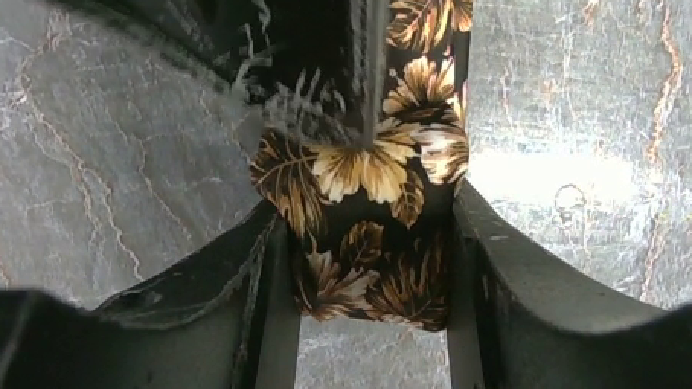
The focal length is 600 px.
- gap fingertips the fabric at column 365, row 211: 3.2 cm.
